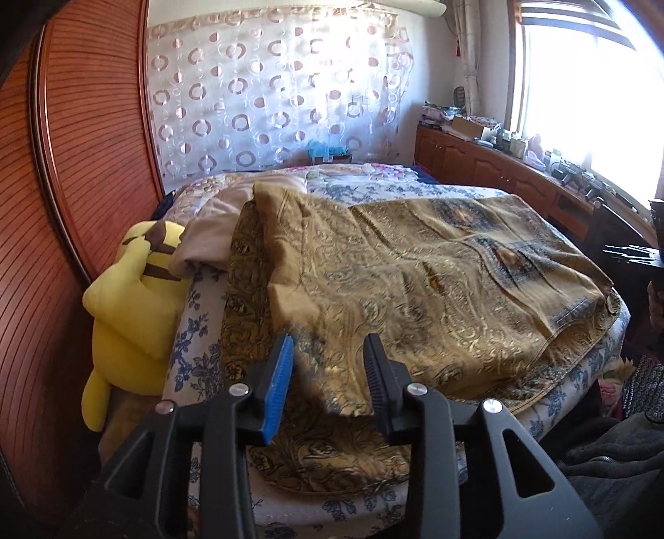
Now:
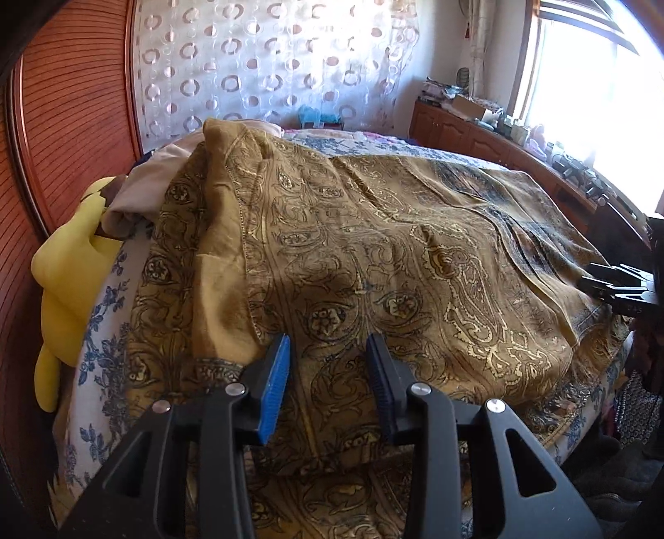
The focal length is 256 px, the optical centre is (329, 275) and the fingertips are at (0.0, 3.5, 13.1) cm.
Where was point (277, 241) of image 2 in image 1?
[325, 276]
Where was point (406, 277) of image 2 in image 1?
[414, 295]
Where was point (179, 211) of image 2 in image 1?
[244, 261]
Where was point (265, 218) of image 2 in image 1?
[313, 261]
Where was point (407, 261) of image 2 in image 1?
[414, 284]
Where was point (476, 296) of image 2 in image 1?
[463, 307]
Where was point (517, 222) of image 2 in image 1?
[503, 245]
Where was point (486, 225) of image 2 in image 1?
[472, 255]
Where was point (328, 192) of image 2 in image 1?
[353, 240]
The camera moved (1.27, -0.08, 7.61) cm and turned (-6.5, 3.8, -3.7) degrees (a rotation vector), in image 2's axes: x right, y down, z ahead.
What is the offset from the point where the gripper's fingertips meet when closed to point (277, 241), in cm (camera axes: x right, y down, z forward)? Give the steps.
Same point in image 1: (325, 276)
Lens distortion: small
With the camera's turn undone = (325, 276) rotated by (6.5, -3.8, 3.7) degrees = (309, 246)
Shift in x = 309 - 277 = 32 px
Pixels from centre = 309 - 329 = -20 px
Depth = (focal length * move right - pixels from centre * move ahead) / shift = (256 * 1.27 - (-20) * 7.61) / 32 = (325.12 - (-152.2)) / 32 = 477.32 / 32 = 14.9 cm
Right of the camera = (x - centre x) * depth / focal length = (277 - 329) * 14.9 / 256 = -3.0 cm
Down from the camera = (y - centre y) * depth / focal length = (241 - 275) * 14.9 / 256 = -2.0 cm
From the fingertips = (right, down, depth) - fingertips = (-3.0, -2.0, 14.9) - (0.0, 3.5, 13.1) = (-3.0, -5.5, 1.8) cm
Between the fingers? no
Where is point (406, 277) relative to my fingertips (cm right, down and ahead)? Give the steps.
Same point in image 1: (414, 295)
Lens distortion: too large to triangulate
Depth by eye ≈ 14.1 cm
Right of the camera ≈ 4.4 cm
Down from the camera ≈ 0.1 cm
From the fingertips = (right, down, depth) - fingertips = (4.4, 0.1, 14.1) - (0.0, 3.5, 13.1) = (4.4, -3.4, 1.0) cm
Between the fingers? no
